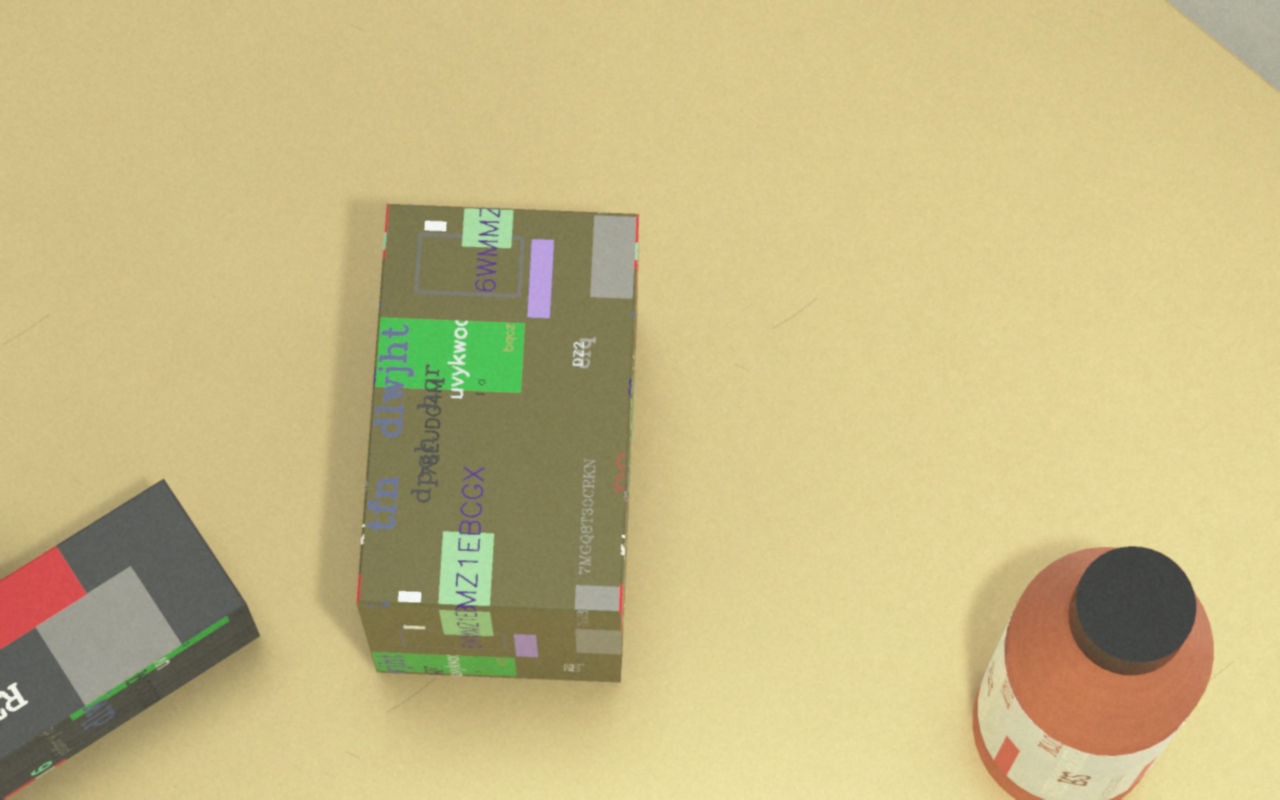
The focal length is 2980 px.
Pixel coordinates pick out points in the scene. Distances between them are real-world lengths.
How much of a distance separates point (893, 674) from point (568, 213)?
0.16 metres

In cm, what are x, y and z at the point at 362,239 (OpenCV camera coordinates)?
(-8.5, -4.9, 90.9)

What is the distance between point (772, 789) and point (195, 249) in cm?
24.0

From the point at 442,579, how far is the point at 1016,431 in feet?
0.64

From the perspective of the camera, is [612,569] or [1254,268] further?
[1254,268]

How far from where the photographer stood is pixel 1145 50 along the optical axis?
3.060ft

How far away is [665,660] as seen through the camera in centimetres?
86.5

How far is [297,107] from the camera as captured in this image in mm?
924

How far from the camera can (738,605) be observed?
0.87m

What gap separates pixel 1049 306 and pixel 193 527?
26.5cm

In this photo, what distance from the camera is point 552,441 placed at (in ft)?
2.66

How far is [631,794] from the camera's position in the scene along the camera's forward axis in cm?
85.1

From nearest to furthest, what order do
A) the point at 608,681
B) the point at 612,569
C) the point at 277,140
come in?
the point at 612,569
the point at 608,681
the point at 277,140

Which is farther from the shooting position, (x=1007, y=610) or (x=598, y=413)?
(x=1007, y=610)

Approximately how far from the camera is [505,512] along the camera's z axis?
31.60 inches

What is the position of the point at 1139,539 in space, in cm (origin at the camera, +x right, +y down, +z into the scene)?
(14.7, 4.1, 87.8)

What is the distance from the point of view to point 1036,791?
83.2 cm
